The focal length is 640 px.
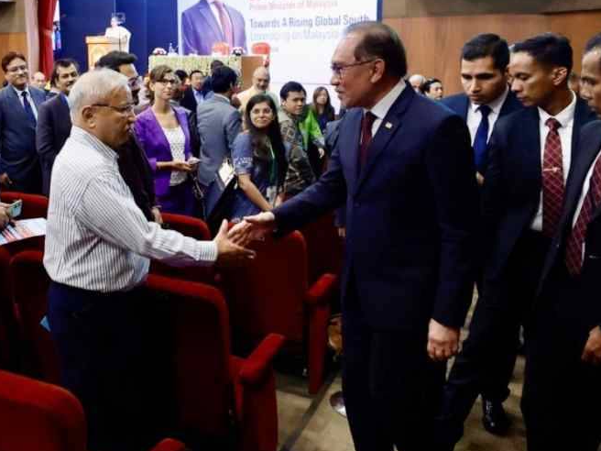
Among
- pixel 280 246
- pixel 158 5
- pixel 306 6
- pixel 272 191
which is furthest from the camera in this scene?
pixel 158 5

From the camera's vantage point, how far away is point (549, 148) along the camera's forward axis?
82.6 inches

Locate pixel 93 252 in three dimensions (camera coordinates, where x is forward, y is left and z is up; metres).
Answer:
(1.72, 0.56, -0.07)

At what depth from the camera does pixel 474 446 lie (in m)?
2.46

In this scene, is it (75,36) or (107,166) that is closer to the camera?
(107,166)

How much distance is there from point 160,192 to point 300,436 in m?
1.73

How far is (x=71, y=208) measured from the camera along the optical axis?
5.52 ft

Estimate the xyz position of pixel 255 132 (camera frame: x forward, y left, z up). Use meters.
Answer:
(3.41, 0.24, 0.50)

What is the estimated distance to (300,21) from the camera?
9.46 m

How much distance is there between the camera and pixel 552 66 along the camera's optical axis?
2.15 m

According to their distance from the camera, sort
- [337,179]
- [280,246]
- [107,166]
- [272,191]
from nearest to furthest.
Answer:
[107,166] < [337,179] < [280,246] < [272,191]

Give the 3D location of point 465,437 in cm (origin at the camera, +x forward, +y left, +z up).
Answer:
(252, -64, -83)

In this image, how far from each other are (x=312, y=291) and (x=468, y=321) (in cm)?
150

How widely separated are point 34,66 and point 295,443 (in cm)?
915

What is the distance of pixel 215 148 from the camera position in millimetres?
3854

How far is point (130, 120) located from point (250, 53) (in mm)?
8578

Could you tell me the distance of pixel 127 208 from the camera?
5.53 ft

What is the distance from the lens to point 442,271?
5.55 ft

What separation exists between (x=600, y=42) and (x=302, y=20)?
8.19 m

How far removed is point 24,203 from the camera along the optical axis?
118 inches

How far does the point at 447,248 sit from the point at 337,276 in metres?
1.54

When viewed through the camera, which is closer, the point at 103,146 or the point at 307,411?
the point at 103,146

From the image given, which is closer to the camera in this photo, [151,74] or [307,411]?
[307,411]
